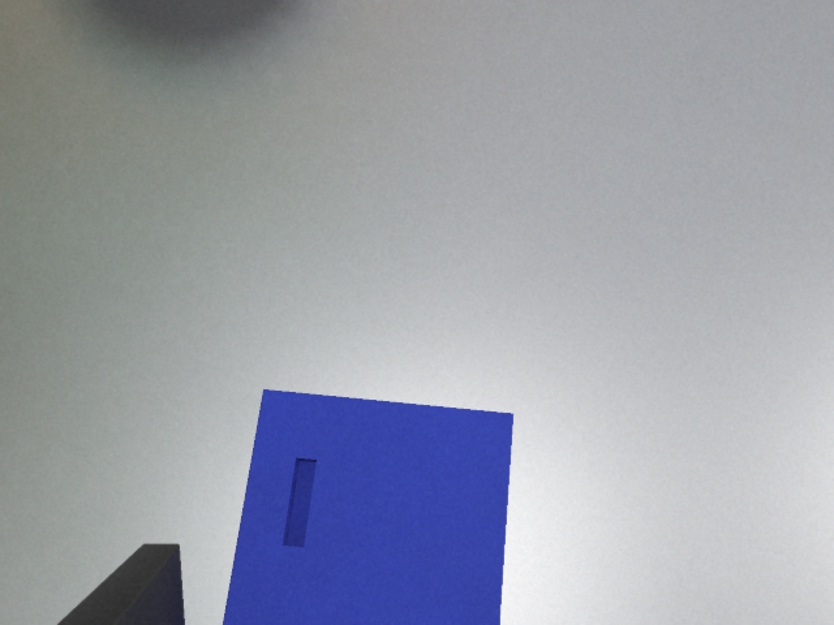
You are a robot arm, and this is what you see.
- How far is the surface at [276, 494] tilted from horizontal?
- 0°
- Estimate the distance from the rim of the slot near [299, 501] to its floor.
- 0.2 in
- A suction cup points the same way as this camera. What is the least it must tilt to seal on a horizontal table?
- 19°
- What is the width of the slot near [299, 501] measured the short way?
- 0.2 in
